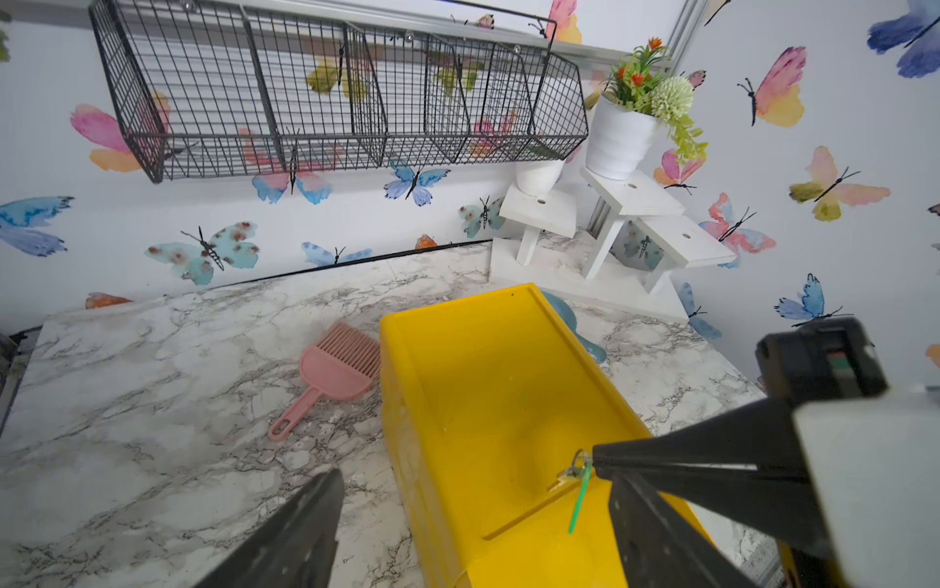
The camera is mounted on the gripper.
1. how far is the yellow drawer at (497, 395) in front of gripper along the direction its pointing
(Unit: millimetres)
153
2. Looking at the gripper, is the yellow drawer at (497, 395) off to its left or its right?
right
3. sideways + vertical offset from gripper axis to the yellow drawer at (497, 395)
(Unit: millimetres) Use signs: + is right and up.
(20, -106)
